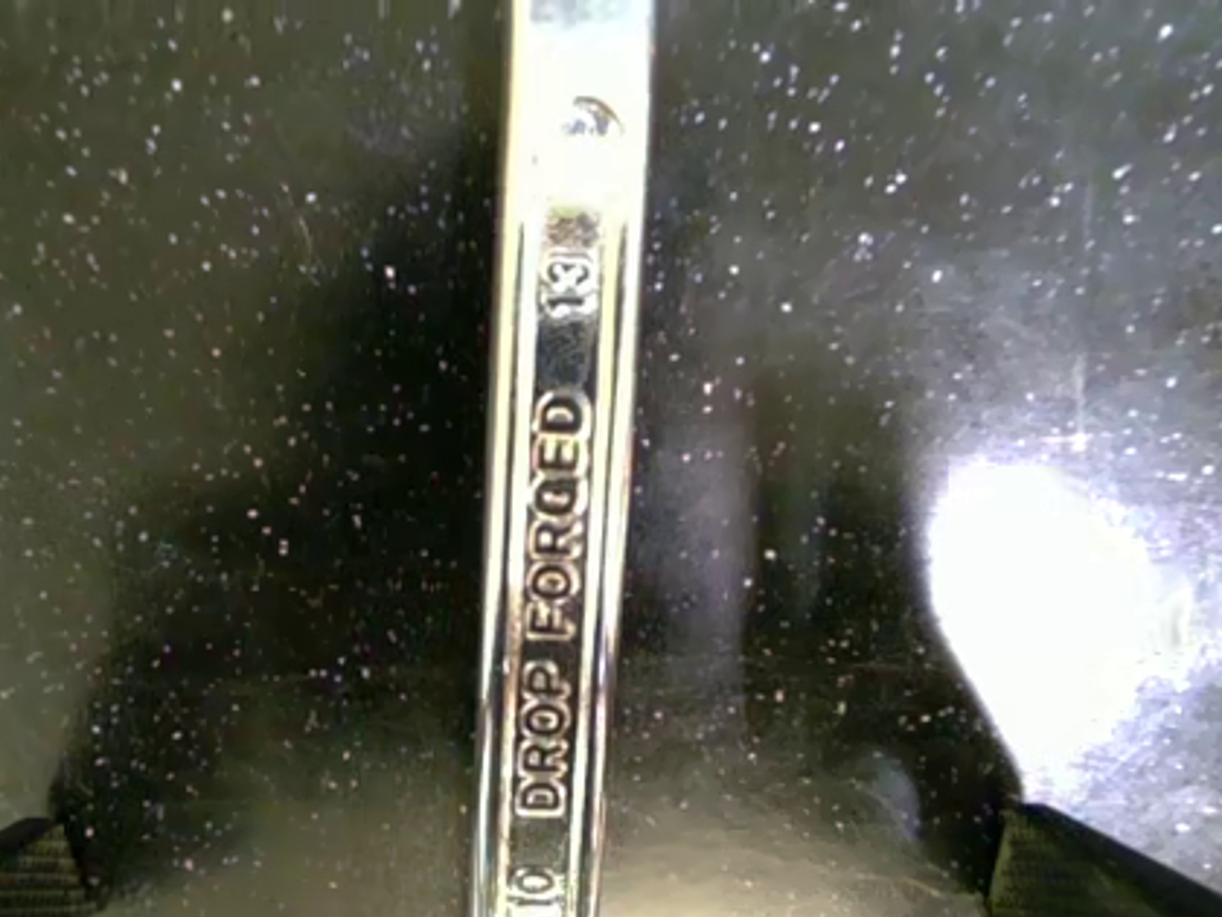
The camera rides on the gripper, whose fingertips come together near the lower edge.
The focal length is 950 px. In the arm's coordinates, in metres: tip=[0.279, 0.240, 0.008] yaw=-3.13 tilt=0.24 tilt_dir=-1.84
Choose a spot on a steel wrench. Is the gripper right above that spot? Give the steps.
Steel wrench: pixel (554, 583)
Where the gripper would land: (511, 875)
Offset right in the picture ≈ 0.003 m
Offset up in the picture ≈ 0.034 m
Picture right, in the arm's axes = (cos(yaw), sin(yaw)) = (cos(-3.13), sin(-3.13)) = (-1.000, -0.012)
Picture up, in the arm's axes = (-sin(yaw), cos(yaw)) = (0.012, -1.000)
Move = offset right * picture right + offset up * picture up = 0.003 * (-1.000, -0.012) + 0.034 * (0.012, -1.000) = (-0.003, -0.034) m
New position = tip + move = (0.279, 0.240) + (-0.003, -0.034) = (0.276, 0.206) m
Length of the move = sqrt((-0.003)^2 + (-0.034)^2) = 0.034 m
Lined up (within 0.02 m)? 0.034 >= 0.02, so no
